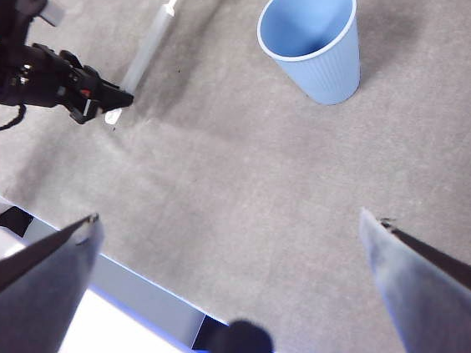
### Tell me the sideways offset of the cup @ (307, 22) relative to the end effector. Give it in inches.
From here, 2.8 in to the right.

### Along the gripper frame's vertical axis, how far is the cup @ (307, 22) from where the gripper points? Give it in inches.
Move 2.2 in up.

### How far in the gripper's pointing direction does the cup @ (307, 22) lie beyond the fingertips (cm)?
Looks like 27.0 cm.

